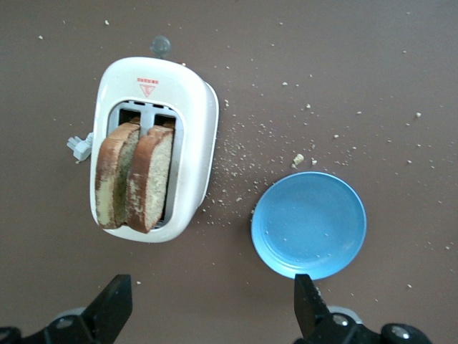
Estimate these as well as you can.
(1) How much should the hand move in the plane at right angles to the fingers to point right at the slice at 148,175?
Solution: Left 66 mm, then up 54 mm.
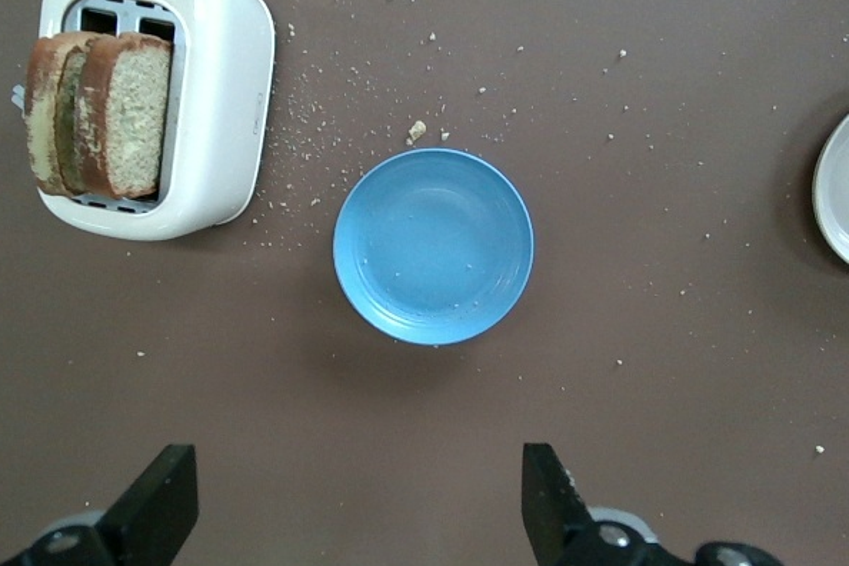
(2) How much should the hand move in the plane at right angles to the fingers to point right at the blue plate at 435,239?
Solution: Right 49 mm, then up 34 mm.
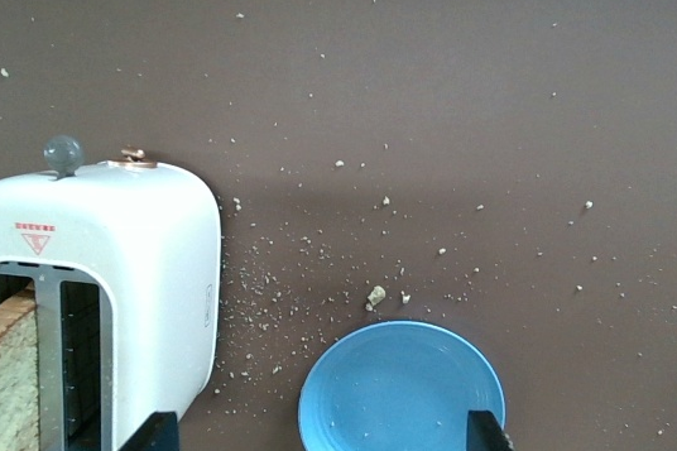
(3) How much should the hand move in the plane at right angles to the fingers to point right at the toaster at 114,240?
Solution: Left 135 mm, then up 48 mm.
